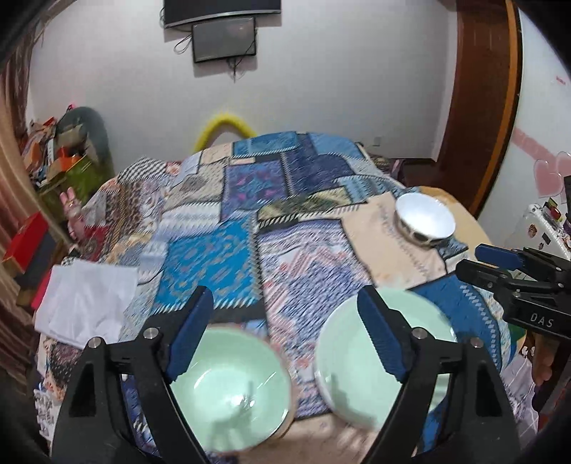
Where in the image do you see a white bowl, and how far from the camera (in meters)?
[425,216], 0.433 meters

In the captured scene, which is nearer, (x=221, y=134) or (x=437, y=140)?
(x=221, y=134)

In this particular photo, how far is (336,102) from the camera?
4.660 ft

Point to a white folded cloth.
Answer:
[86,299]

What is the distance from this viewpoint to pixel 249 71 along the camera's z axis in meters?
1.15

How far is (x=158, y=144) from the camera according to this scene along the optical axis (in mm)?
1291

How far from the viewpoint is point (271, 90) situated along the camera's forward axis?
1.27 meters

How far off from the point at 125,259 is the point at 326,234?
1.970 feet

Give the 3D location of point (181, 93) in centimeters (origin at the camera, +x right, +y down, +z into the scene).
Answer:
(-69.4, -90.1, 111.6)

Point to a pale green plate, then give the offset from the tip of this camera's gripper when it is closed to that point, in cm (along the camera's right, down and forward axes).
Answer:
[360,368], offset (9.1, 13.3, 8.8)

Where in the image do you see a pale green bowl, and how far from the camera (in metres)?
[232, 386], 0.213 metres

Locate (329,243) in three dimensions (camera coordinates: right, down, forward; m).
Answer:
(0.077, 0.023, 0.390)

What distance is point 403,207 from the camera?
432 millimetres

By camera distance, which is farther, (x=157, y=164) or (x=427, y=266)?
(x=157, y=164)

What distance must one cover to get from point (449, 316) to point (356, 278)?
0.17m

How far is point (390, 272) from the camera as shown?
32.5 cm

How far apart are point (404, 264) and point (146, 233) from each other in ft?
2.51

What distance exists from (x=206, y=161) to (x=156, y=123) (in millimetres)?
869

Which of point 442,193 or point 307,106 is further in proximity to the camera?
point 307,106

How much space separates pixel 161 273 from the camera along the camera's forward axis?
1.375ft

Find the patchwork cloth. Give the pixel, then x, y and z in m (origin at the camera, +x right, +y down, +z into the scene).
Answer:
(250,221), at (-0.074, -0.019, 0.446)

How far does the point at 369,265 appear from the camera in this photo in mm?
341
